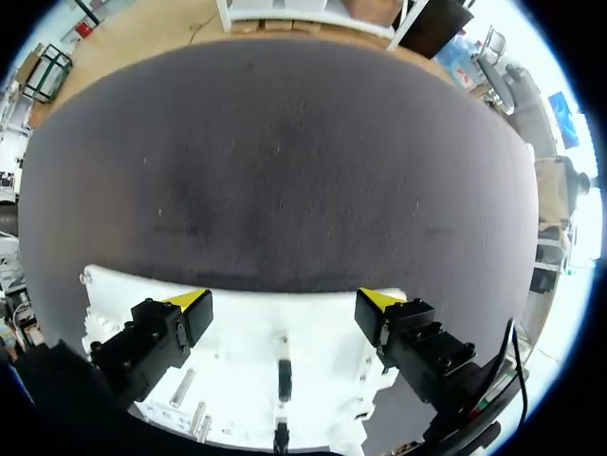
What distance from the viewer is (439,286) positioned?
0.139 m

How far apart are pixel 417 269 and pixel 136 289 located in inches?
8.85

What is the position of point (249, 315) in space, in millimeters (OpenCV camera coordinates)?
(-28, 62, 121)

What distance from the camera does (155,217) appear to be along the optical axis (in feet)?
0.401

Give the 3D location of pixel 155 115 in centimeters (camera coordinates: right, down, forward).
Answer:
(-11.3, -8.8, 11.9)

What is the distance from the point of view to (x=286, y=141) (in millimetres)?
127

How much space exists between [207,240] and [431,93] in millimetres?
242

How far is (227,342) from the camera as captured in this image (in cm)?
12.1

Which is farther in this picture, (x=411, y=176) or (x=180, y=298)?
(x=411, y=176)

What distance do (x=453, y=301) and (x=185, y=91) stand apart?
1.021 feet

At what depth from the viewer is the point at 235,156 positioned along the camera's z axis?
12.5cm

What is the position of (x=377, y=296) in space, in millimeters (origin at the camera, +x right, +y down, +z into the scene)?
(43, 37, 89)

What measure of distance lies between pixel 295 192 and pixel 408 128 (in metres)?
0.110

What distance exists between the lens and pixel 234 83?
0.123 metres

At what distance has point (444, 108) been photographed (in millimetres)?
135

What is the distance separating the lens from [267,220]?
5.03 inches

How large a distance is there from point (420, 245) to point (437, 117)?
0.124 meters

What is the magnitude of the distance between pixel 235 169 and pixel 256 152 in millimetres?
18

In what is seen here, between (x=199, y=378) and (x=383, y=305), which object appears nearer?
(x=383, y=305)

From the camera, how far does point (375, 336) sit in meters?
0.075

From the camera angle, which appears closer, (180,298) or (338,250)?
(180,298)
